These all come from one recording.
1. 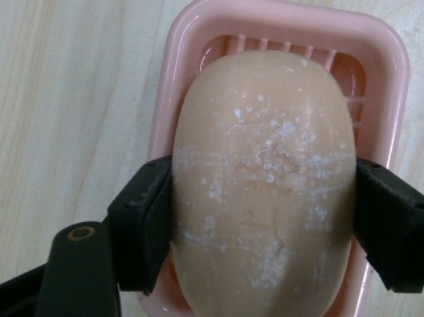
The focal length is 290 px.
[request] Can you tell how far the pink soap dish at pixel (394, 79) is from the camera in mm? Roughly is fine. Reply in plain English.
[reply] The camera is 92 millimetres from the pink soap dish at pixel (394, 79).
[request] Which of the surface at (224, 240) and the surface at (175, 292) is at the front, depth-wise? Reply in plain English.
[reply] Looks like the surface at (224, 240).
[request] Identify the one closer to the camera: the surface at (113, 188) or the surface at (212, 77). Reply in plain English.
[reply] That would be the surface at (212, 77).
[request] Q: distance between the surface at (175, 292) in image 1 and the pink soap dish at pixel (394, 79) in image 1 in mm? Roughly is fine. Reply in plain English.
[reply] roughly 103 millimetres
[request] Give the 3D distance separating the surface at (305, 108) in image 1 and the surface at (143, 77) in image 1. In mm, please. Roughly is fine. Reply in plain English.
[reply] It comes to 85 millimetres.
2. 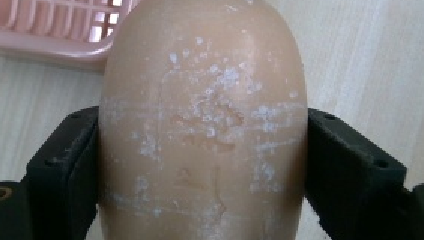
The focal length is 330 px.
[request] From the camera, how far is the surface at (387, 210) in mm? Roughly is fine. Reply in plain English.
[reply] It's roughly 74 millimetres from the lens.
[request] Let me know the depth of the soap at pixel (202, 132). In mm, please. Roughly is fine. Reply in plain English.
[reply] I'd say 74 millimetres.
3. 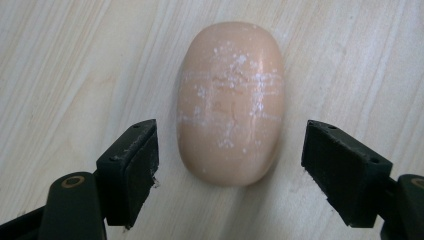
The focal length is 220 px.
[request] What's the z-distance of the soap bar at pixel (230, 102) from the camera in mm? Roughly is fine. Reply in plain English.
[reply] 111 millimetres or so.
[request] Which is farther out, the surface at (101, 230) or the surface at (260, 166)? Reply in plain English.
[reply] The surface at (260, 166) is the farther one.
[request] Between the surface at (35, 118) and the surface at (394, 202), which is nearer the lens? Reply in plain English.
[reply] The surface at (394, 202) is the nearer one.
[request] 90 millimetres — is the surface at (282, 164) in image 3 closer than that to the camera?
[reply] no
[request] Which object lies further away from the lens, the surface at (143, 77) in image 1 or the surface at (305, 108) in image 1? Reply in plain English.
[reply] The surface at (143, 77) in image 1 is further away.
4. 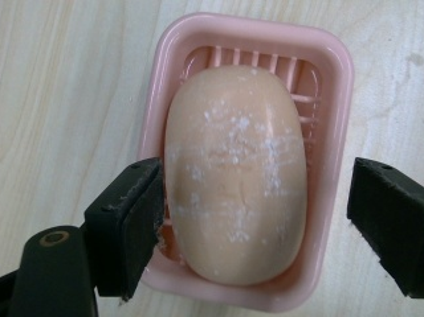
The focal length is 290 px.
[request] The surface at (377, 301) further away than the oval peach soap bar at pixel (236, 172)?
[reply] yes
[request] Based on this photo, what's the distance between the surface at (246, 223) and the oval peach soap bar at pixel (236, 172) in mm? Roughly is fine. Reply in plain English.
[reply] Estimated: 20 millimetres.
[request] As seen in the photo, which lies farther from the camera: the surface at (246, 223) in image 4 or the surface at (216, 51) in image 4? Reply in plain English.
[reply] The surface at (216, 51) in image 4 is the more distant one.
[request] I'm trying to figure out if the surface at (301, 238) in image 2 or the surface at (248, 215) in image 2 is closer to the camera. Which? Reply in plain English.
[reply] I'd say the surface at (248, 215) in image 2.
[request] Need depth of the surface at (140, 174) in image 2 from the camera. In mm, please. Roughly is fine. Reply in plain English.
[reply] The depth is 75 millimetres.
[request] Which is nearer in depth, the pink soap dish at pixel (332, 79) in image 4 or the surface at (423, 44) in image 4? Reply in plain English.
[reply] It looks like the pink soap dish at pixel (332, 79) in image 4 is nearer.
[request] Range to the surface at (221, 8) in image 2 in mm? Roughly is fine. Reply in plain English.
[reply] That's 79 millimetres.
